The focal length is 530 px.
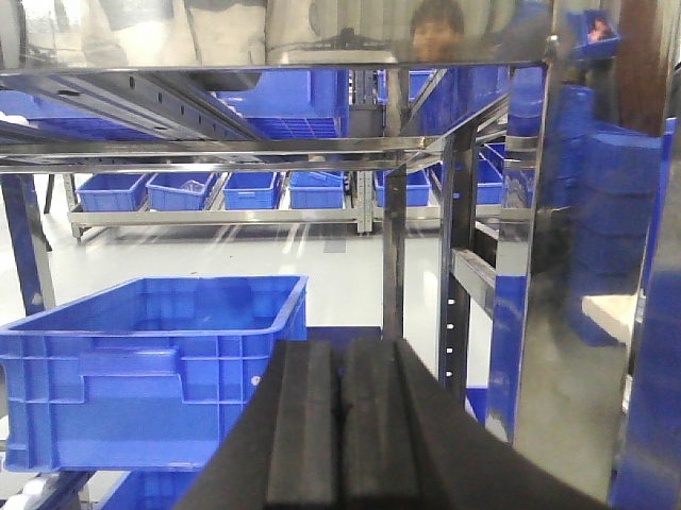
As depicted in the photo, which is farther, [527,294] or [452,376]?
[452,376]

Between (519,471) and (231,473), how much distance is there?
3.9 cm

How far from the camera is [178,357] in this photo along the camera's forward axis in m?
0.559

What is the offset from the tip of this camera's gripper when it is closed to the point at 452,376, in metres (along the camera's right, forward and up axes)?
(0.191, 0.794, -0.211)

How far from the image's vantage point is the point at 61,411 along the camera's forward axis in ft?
2.123

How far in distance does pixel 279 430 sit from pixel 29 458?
2.123 ft

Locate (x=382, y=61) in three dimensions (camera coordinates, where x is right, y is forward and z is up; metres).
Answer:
(0.015, 0.201, 0.067)

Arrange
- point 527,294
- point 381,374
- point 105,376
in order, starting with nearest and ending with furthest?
point 381,374
point 527,294
point 105,376

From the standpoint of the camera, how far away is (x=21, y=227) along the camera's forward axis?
0.861 meters

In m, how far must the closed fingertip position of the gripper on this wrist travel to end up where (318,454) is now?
0.042

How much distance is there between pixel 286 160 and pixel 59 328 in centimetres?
41.2

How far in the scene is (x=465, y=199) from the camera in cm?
83.5

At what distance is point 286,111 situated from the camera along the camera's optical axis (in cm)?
63.4

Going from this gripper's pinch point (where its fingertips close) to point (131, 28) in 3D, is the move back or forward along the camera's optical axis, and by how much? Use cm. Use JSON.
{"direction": "forward", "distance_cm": 5.7}

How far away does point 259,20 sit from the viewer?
177mm

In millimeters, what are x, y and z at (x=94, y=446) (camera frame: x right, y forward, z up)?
(-288, 617, -243)

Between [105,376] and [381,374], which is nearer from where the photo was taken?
[381,374]

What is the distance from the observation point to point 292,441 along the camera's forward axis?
0.082m

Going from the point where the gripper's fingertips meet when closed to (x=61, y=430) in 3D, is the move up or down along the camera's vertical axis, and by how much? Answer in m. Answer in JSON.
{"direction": "down", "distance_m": 0.194}

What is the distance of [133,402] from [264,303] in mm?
394

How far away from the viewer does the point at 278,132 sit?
70.7 cm

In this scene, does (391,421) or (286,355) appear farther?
(286,355)

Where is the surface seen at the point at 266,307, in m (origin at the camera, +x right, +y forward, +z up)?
(-0.143, 0.996, -0.132)

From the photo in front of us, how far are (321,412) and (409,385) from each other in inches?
0.64

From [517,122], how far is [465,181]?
64.3cm

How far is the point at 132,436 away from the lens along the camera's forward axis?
636 millimetres

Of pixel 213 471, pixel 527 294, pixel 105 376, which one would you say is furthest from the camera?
pixel 105 376
